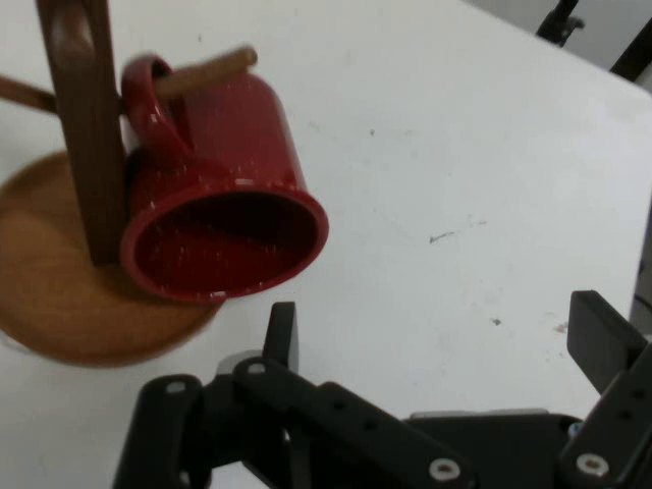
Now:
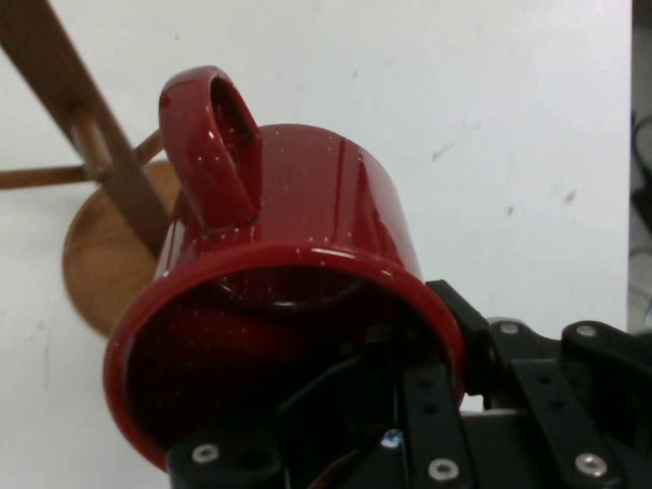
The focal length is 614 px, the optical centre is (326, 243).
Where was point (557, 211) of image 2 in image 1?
[545, 339]
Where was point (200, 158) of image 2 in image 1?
moved
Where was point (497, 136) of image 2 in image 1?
[500, 242]
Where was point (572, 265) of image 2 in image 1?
[548, 402]
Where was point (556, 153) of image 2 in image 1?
[556, 279]
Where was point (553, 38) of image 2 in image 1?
[576, 168]
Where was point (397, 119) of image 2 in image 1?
[402, 192]
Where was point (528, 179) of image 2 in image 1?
[521, 296]
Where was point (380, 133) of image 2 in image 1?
[380, 200]
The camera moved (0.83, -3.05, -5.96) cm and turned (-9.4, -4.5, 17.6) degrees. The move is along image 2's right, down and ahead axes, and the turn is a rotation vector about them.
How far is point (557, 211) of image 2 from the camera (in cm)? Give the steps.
Same point in image 1: (545, 339)
Lens distortion: small
Corrected for the turn = (545, 339) rotated by (9.4, 4.5, -17.6) degrees = (604, 160)
Shift in y = 160 - 211 = -51 px
Pixels from centre = 160 - 243 = -83 px
Depth = (focal length * move down - pixels from centre * move ahead) / shift = (614 * (-3.05) - (-83) * (-5.96)) / (-51) = (-1872.7 - 494.68) / (-51) = -2367.38 / (-51) = 46.4 cm
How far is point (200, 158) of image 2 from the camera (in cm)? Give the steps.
Same point in image 1: it moved, so can't triangulate
Estimated depth: about 13.4 cm
